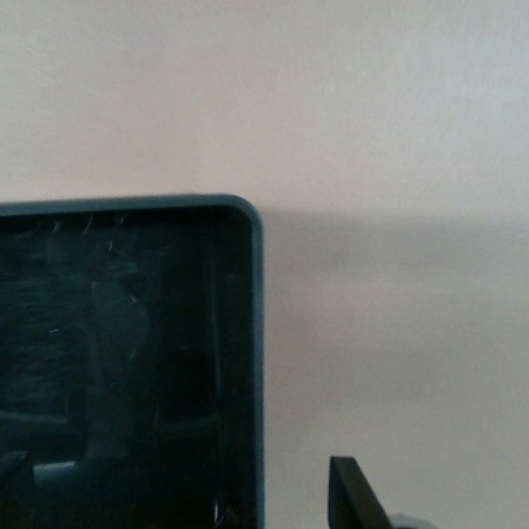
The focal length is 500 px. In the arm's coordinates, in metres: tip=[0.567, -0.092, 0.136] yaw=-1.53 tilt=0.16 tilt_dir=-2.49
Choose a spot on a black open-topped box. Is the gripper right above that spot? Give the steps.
Black open-topped box: at (81, 335)
Where the gripper would land: (176, 333)
Gap right in the picture ≈ -0.054 m
Gap up in the picture ≈ 0.001 m
Picture right, in the arm's axes = (cos(yaw), sin(yaw)) = (cos(-1.53), sin(-1.53)) = (0.041, -0.999)
Picture up, in the arm's axes = (-sin(yaw), cos(yaw)) = (0.999, 0.041)
Move = gap right × picture right + gap up × picture up = -0.054 × (0.041, -0.999) + 0.001 × (0.999, 0.041) = (-0.001, 0.054) m
Target = tip + move = (0.567, -0.092) + (-0.001, 0.054) = (0.566, -0.038) m
Length of the move = √((-0.001)² + 0.054²) = 0.054 m
Lined up (within 0.02 m)? 0.054 ≥ 0.02, so no
